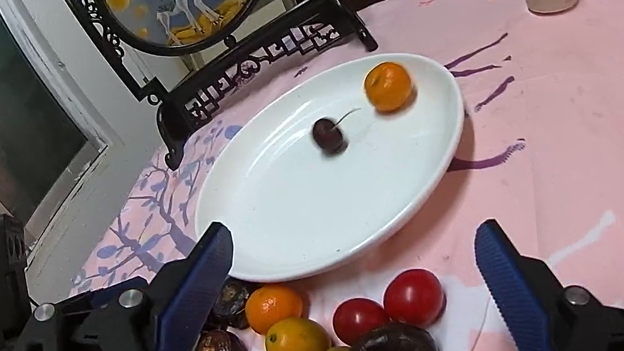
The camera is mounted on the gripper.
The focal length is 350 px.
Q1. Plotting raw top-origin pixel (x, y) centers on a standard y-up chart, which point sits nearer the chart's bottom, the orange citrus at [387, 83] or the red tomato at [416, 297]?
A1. the orange citrus

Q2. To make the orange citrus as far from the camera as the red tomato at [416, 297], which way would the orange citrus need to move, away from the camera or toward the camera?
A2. toward the camera

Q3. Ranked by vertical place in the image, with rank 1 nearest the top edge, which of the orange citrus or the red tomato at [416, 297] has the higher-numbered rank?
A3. the red tomato

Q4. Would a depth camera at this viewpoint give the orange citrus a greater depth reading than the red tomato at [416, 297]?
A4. yes

